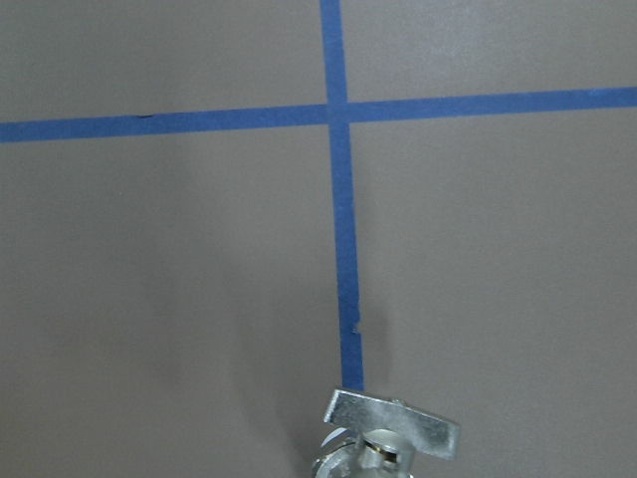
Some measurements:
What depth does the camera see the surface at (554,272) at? around 21.8 centimeters
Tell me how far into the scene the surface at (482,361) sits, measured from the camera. around 21.5 centimeters
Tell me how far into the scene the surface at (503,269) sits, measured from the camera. around 21.8 centimeters
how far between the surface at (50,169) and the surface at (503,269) around 22.2 centimeters
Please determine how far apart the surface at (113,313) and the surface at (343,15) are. around 18.1 centimeters
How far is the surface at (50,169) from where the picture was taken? around 22.3 centimeters
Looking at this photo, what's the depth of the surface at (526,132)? around 22.2 centimeters
